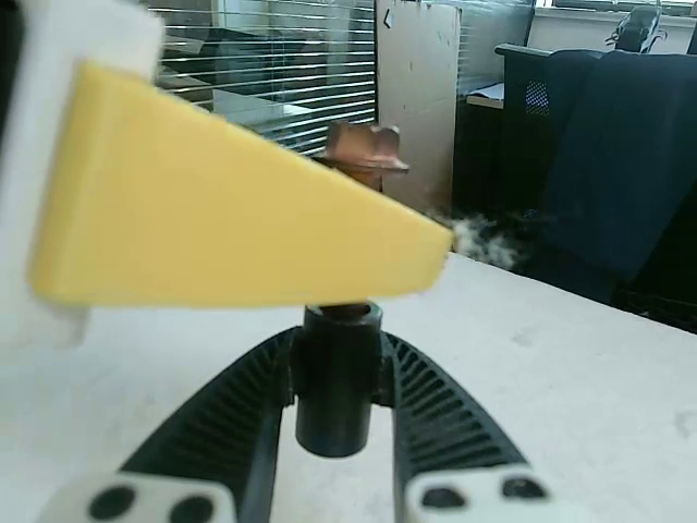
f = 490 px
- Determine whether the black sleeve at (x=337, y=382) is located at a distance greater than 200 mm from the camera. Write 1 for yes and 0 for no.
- 0
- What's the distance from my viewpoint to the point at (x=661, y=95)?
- 518 mm
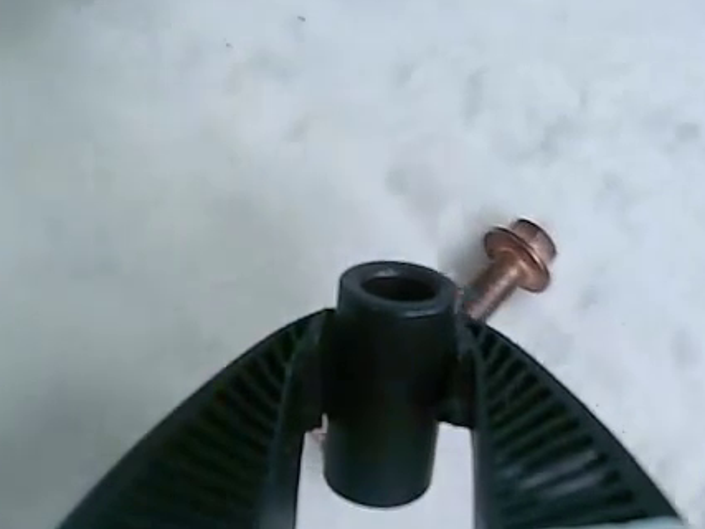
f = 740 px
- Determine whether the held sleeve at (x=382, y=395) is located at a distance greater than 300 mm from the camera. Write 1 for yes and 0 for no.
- 0
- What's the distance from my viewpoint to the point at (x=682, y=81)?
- 227 mm
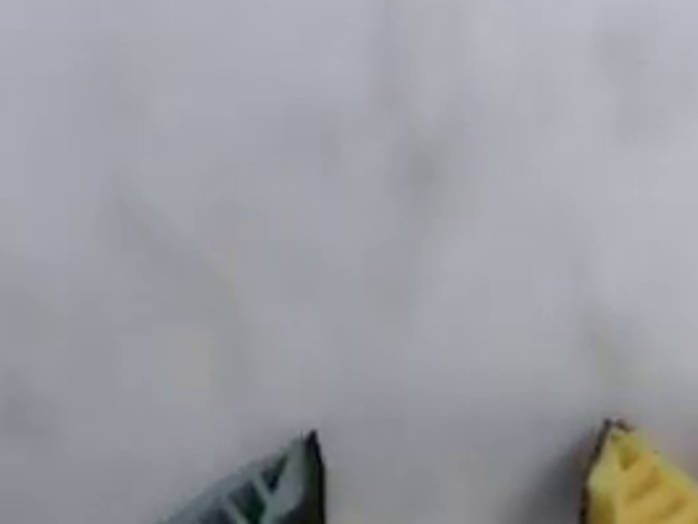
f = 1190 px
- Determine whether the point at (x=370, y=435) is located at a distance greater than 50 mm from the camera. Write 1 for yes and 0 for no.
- 1
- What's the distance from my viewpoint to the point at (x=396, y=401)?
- 130 mm
